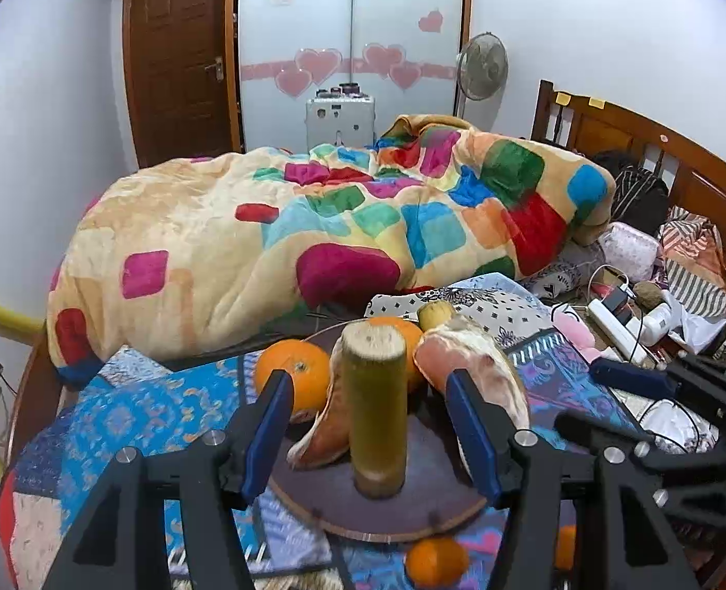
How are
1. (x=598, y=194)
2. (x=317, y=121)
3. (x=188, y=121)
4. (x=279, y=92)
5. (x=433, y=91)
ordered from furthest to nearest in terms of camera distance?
(x=188, y=121), (x=433, y=91), (x=279, y=92), (x=317, y=121), (x=598, y=194)

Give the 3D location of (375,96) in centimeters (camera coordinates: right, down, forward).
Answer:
(7.2, -127.0, 174.8)

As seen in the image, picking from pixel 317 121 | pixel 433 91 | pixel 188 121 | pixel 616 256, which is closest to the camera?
pixel 616 256

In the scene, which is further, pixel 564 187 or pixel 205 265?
pixel 564 187

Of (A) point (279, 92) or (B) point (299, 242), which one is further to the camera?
(A) point (279, 92)

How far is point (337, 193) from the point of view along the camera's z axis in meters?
0.672

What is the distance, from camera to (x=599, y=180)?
482 mm

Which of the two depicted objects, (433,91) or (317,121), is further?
(433,91)

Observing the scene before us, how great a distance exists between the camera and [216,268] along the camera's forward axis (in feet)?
1.478

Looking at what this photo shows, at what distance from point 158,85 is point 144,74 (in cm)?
17.5

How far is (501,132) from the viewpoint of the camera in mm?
1649

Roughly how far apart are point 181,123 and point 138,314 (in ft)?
7.608

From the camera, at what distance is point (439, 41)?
1574 millimetres

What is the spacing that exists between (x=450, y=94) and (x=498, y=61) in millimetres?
568

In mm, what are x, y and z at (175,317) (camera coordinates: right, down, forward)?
(-276, 33, 409)

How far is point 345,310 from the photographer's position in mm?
478

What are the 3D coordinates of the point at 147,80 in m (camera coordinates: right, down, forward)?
(-1.676, -1.640, 1.595)

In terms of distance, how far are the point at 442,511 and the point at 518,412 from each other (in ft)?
0.257

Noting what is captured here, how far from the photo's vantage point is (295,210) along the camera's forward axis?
0.520 m

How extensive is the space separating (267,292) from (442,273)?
28.3 centimetres

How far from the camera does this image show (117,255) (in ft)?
1.462

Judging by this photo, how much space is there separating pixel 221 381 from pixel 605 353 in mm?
672

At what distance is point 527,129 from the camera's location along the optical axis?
143.6 cm
